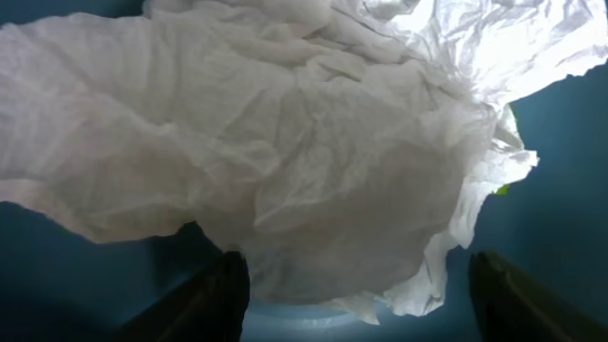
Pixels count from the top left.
The lateral correction needed for the light blue bowl seen at (598, 224) is to the right.
The remaining forward travel before the fingers are even with the light blue bowl seen at (598, 224) is 2.0cm.
